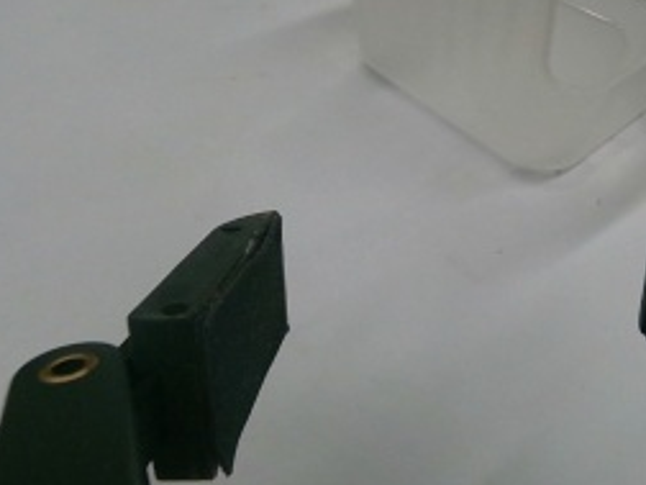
**Question:** Is the point at (419, 458) nearer the camera than the point at (426, 273) is?
[A] Yes [B] No
**Answer:** [A] Yes

**Question:** Now determine: the point at (52, 121) or the point at (411, 216), which is farther from the camera?
[A] the point at (52, 121) [B] the point at (411, 216)
**Answer:** [A] the point at (52, 121)

**Question:** Give the depth of the point at (383, 78) relative to the camera.
[A] 27.5 centimetres [B] 19.5 centimetres
**Answer:** [A] 27.5 centimetres

